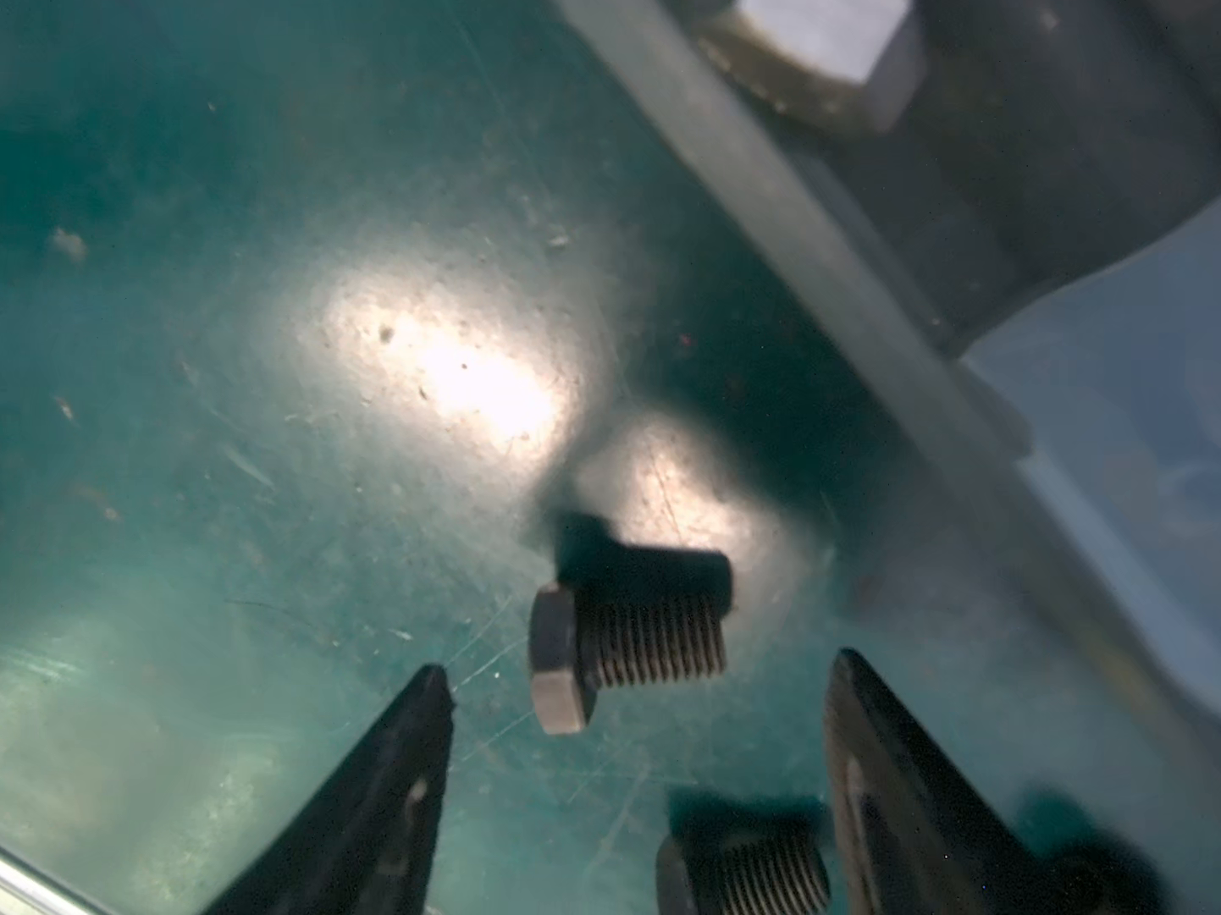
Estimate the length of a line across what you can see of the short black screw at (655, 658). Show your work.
True span: about 3.5 cm
Opposite edges: (528, 658), (726, 658)
Span in the image = 726 - 528 = 198 px
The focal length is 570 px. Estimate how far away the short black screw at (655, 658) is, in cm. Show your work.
Distance from the camera = focal length * true span / span in the image = 570 * 3.5 / 198 = 10.1 cm
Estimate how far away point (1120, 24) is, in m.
0.065
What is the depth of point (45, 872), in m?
0.216
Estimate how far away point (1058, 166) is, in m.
0.070
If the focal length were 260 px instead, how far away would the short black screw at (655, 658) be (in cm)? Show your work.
Distance from the camera = focal length * true span / span in the image = 260 * 3.5 / 198 = 4.6 cm
